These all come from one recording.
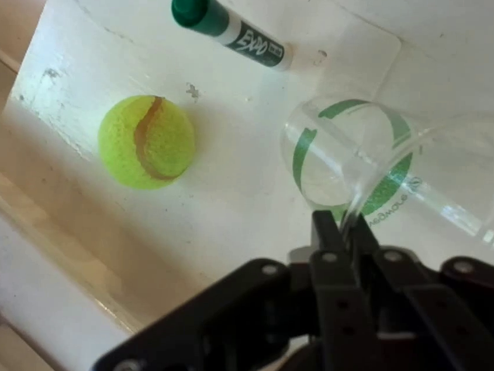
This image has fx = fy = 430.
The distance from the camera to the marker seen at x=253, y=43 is 227 millimeters.
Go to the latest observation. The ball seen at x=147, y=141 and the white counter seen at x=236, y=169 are 69 millimeters apart.
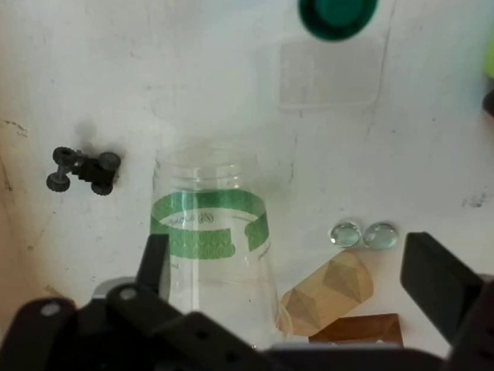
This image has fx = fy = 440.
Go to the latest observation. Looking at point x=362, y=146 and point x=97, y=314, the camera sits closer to point x=97, y=314.
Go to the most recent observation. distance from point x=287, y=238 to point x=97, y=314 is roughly 182 millimeters
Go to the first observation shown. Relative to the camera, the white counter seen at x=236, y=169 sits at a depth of 304 millimeters.
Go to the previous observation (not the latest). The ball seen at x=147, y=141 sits 263 millimeters from the camera.
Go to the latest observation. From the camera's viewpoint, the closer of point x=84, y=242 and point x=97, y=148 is point x=97, y=148.
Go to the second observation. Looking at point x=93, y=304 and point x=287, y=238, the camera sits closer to point x=93, y=304.
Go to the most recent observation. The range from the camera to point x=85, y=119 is 241 millimeters.
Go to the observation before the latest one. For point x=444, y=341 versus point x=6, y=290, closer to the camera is point x=444, y=341.
